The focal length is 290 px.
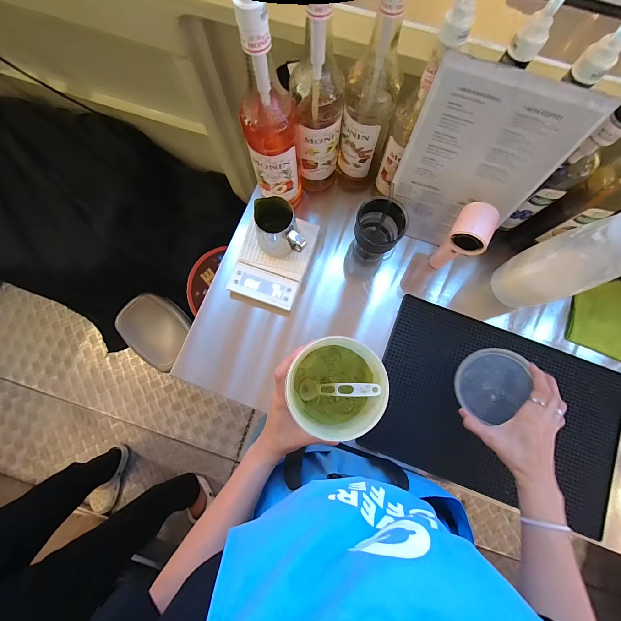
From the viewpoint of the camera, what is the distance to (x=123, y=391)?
50.04 inches

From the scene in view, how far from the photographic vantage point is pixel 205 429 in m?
1.266

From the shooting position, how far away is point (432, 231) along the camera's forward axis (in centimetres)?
55.9

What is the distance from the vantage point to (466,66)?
33.6 centimetres

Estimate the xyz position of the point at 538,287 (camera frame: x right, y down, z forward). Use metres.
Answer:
(0.377, -0.036, 0.471)

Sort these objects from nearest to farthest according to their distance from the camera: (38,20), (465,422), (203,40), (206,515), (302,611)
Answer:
(302,611)
(206,515)
(465,422)
(203,40)
(38,20)

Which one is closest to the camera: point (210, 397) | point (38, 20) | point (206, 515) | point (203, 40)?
point (206, 515)

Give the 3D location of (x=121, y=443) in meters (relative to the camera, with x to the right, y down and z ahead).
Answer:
(-0.812, 0.573, 1.242)

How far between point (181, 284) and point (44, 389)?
89.2 centimetres

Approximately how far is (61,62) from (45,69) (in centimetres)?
6.4

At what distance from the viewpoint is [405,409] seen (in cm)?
60.2

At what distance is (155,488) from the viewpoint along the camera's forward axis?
1.053 metres

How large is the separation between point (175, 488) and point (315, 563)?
3.799 ft

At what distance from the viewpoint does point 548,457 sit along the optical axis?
394 millimetres

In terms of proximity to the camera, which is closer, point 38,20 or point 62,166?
point 38,20

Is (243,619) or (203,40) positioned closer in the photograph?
(243,619)

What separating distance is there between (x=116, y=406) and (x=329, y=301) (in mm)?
1048

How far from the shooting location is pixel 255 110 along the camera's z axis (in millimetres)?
397

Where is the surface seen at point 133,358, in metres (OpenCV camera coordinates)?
(-0.788, 0.219, 1.296)

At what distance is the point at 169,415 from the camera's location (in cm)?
127.1

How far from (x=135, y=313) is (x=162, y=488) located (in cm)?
65.6

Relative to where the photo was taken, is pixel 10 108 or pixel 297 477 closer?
pixel 297 477

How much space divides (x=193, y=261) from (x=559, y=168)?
892 mm
